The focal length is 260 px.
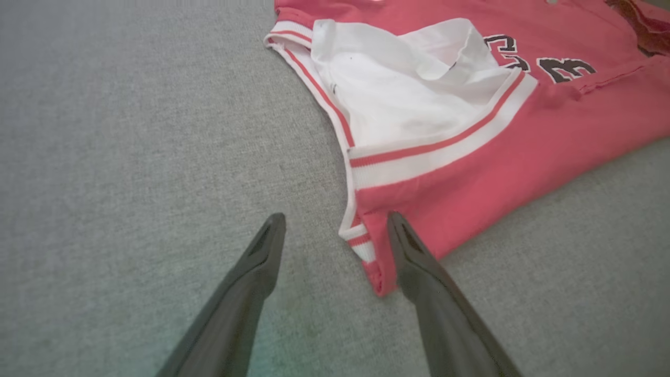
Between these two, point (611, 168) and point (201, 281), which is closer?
point (201, 281)

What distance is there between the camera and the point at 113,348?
87 mm

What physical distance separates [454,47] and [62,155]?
0.23 meters

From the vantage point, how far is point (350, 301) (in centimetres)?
10.6

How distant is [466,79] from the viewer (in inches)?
6.17

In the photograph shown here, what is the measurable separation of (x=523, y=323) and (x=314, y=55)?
0.609 feet

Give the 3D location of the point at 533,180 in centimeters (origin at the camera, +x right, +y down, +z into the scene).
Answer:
(11.1, -1.1, 14.0)

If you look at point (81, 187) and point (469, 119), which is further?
point (469, 119)

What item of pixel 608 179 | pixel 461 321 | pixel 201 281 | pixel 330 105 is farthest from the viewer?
pixel 608 179

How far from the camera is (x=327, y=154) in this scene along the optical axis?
0.14 metres

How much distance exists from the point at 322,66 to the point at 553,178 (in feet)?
0.50

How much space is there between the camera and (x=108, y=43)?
0.16 metres

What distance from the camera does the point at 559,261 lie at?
0.429 ft

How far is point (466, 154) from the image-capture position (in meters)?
0.13

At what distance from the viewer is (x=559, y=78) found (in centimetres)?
20.0

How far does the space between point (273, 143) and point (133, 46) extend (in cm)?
12.4

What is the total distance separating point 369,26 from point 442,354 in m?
0.18

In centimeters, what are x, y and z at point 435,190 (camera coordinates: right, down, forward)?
(4.9, -0.4, 12.3)

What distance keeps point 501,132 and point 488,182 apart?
38mm

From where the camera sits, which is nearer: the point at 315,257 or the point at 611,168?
the point at 315,257

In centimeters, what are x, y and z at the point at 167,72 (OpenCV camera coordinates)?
(-10.1, -7.6, 15.0)

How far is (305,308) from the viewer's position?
10.2 centimetres

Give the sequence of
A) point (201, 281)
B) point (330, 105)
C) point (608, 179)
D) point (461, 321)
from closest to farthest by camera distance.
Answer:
point (461, 321) < point (201, 281) < point (330, 105) < point (608, 179)
